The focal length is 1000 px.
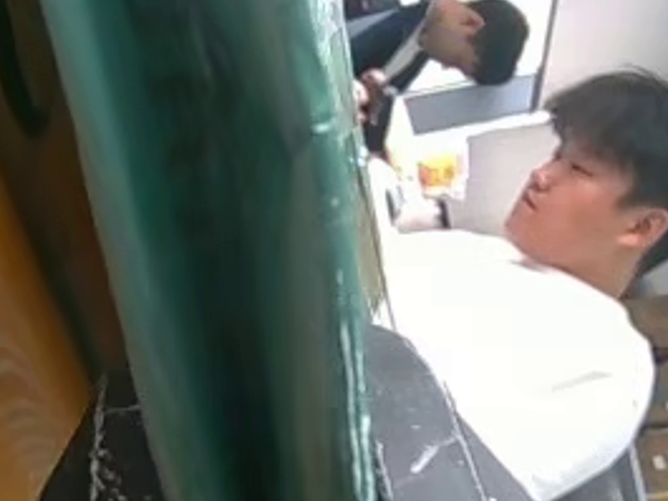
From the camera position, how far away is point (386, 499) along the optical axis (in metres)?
0.067

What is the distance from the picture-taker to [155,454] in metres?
0.063

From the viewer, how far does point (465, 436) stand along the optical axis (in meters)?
0.073

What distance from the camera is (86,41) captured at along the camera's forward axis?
0.195 ft

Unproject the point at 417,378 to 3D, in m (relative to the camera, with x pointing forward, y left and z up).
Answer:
(0.078, -0.006, -0.010)

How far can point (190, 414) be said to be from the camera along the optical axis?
0.061m

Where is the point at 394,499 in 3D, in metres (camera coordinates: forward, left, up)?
(0.067, -0.004, -0.017)

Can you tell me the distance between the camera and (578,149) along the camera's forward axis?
3.589 feet

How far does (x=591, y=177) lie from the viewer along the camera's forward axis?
3.588ft

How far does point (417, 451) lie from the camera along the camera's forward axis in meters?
0.071

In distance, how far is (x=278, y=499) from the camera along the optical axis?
62 mm
